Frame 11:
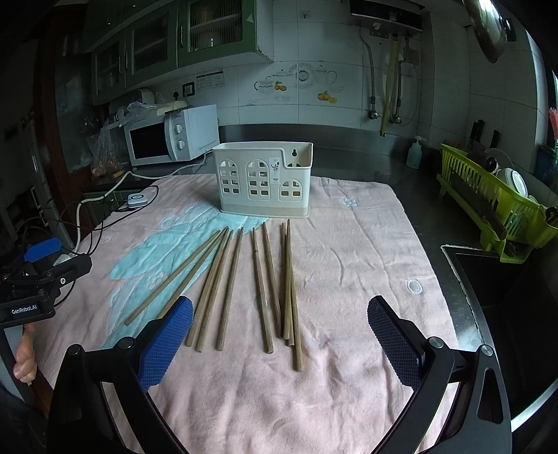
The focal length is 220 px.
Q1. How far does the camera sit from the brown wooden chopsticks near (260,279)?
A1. 298 mm.

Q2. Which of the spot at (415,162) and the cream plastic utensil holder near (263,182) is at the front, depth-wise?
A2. The cream plastic utensil holder near (263,182).

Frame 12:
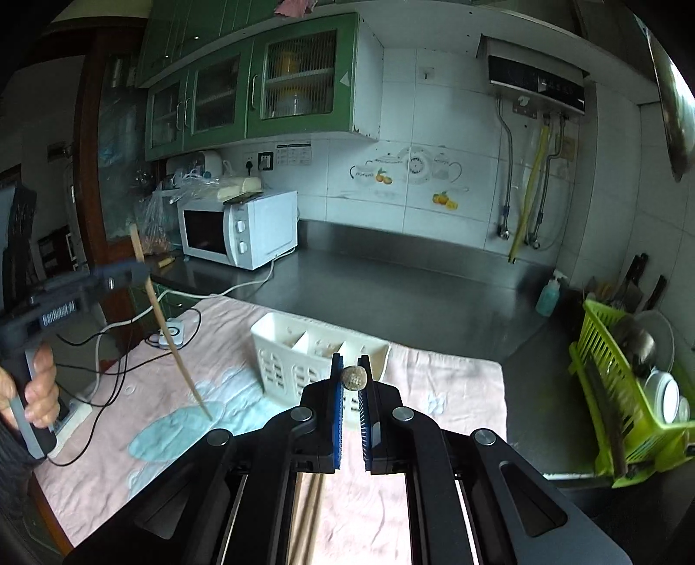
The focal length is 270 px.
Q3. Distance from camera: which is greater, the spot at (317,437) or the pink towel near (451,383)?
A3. The pink towel near (451,383).

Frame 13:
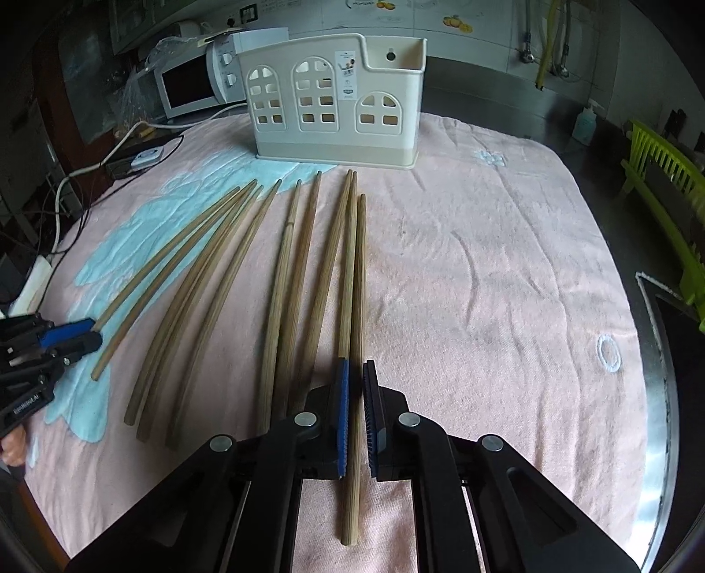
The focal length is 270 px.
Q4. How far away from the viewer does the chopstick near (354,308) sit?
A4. 155 mm.

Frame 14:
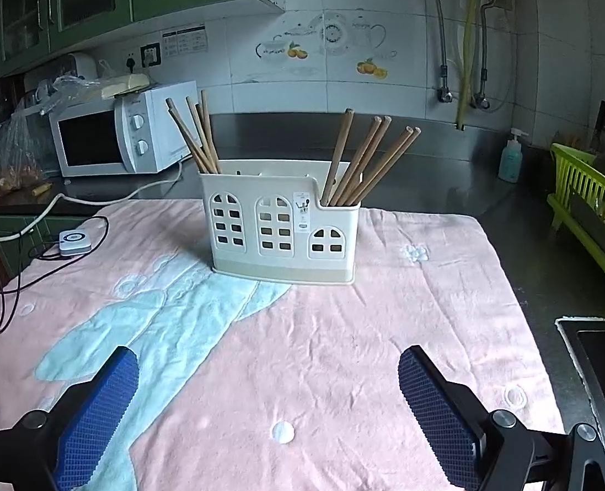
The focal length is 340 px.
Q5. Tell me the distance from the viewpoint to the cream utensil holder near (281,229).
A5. 405 mm.

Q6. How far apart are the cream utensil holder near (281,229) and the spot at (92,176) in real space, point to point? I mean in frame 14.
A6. 897 mm.

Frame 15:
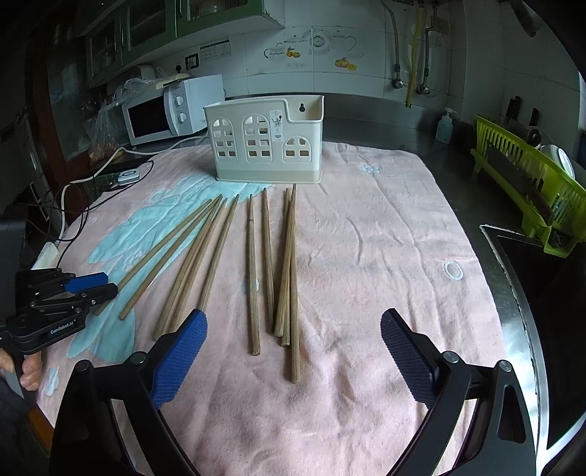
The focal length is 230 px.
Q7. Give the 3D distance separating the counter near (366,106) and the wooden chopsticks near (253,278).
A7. 1017 mm.

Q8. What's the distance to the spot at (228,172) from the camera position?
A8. 379 mm.

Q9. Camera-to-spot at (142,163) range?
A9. 619 mm.

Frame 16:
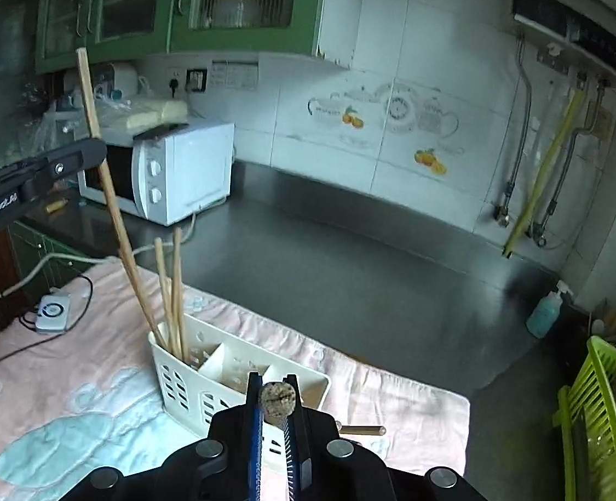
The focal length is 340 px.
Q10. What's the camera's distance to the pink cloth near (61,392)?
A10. 362 mm.

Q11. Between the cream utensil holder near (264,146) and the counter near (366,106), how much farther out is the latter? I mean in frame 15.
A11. 528 mm.

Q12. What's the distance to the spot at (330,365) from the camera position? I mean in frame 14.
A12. 320 mm.

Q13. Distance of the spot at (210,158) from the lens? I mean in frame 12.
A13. 1003 mm.

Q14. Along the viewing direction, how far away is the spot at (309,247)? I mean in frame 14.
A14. 412 mm.

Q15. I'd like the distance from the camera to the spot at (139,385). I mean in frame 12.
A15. 396 mm.

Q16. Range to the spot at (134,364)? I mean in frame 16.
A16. 445 mm.

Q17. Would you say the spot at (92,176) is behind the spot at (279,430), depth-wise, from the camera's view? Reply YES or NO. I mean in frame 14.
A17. YES.

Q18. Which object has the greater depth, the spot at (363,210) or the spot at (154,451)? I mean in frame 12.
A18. The spot at (363,210).

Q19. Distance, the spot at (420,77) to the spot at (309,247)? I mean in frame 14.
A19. 871 mm.

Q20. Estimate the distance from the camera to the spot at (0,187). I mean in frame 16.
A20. 92 mm.

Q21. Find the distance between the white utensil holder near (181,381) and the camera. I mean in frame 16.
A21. 325 mm.

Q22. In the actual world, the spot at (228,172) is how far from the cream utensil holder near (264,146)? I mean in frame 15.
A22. 90 mm.

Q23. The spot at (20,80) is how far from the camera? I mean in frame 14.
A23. 942 mm.

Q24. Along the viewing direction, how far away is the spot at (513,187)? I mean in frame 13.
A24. 237 mm.

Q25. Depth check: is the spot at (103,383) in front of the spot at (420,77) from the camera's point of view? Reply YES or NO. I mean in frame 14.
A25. YES.

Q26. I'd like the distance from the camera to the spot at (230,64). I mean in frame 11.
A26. 819 mm.

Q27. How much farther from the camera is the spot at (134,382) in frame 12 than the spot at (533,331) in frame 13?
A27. 257 mm.

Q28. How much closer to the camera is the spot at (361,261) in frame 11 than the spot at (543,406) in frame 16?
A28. 204 mm.

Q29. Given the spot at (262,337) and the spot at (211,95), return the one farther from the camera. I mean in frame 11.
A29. The spot at (211,95).

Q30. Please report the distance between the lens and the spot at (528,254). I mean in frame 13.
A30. 177 mm.

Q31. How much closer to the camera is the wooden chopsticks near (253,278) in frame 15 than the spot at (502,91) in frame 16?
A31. 507 mm.

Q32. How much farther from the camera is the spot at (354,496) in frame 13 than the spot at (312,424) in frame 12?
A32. 25 mm.

